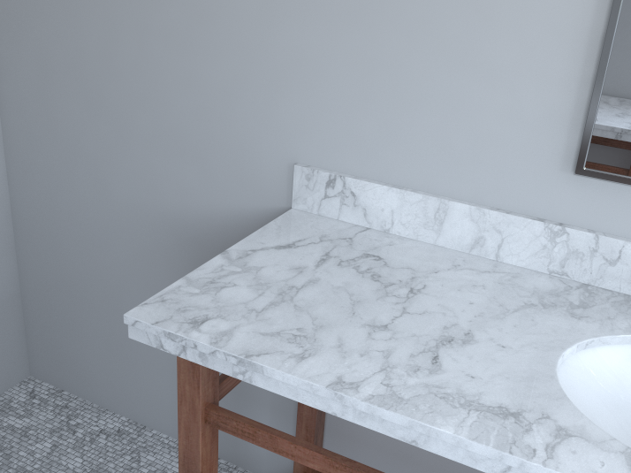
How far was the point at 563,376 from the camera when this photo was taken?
1.36 m

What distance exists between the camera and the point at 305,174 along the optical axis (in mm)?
1838

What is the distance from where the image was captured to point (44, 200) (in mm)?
2317

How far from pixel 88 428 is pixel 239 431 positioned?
47.1 inches

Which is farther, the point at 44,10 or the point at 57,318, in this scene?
the point at 57,318

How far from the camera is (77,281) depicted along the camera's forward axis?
2.37 meters

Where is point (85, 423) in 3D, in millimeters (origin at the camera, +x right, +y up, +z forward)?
(-733, -597, 2442)

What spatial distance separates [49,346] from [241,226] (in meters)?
0.96

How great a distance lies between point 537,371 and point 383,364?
0.84 ft

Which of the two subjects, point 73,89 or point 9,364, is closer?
point 73,89

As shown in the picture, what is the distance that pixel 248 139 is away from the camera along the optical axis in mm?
1903

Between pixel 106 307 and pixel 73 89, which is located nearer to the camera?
pixel 73 89

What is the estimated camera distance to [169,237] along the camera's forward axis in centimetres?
213

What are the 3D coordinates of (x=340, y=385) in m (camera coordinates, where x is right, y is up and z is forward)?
(0.04, -0.23, 1.23)

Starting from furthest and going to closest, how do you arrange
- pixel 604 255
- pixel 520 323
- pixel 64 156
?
pixel 64 156, pixel 604 255, pixel 520 323

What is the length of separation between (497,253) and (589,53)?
0.44m

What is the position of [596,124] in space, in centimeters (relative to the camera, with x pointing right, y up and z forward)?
(52, 21, 150)

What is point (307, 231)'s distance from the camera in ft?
5.81

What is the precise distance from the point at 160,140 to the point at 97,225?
0.38 metres

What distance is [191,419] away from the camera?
1438 millimetres

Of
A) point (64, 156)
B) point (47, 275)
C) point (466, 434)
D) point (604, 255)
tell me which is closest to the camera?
point (466, 434)

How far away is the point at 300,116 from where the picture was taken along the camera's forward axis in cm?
181

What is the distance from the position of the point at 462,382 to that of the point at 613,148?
0.56m
